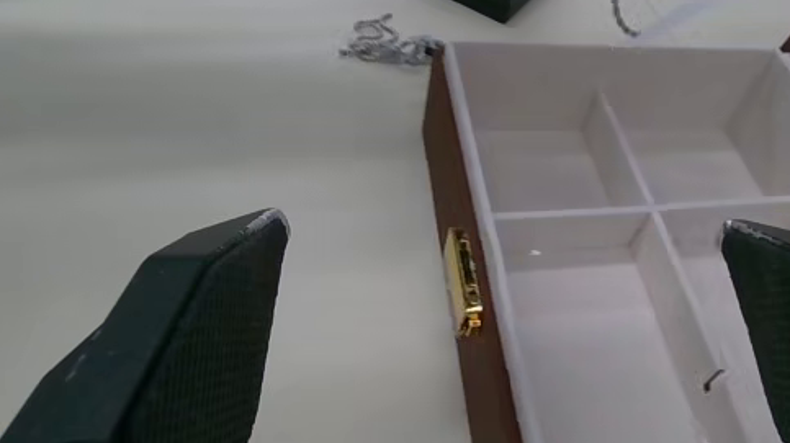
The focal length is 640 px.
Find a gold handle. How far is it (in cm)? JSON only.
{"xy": [466, 308], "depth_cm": 20.4}
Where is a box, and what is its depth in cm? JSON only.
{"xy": [591, 169], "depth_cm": 30.1}
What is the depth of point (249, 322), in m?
0.084
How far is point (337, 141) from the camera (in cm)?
30.3
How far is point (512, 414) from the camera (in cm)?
17.8
